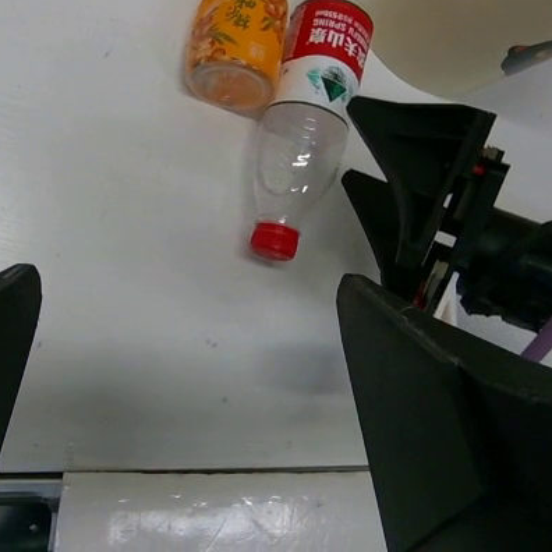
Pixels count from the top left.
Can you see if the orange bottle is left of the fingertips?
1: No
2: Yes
1
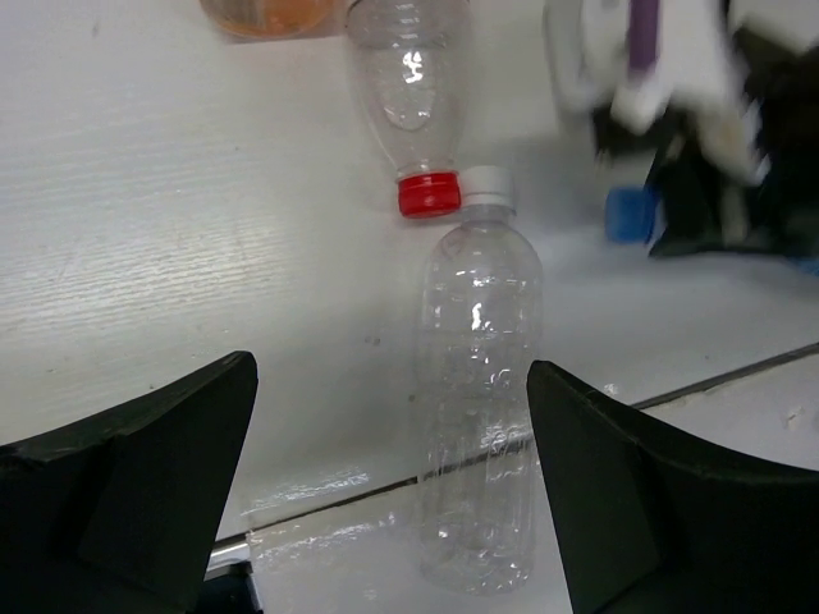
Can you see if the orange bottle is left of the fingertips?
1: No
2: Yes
2
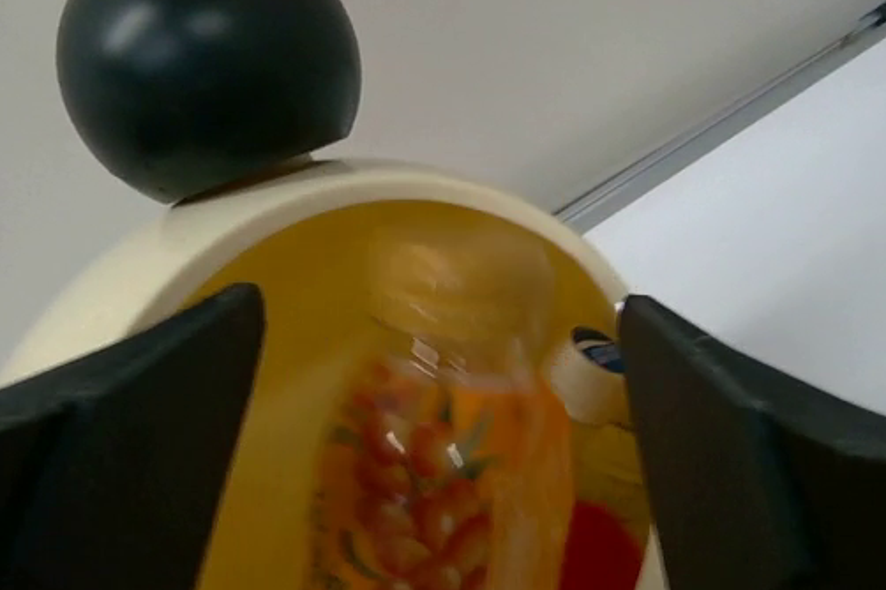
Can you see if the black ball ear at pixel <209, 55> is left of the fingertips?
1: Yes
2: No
1
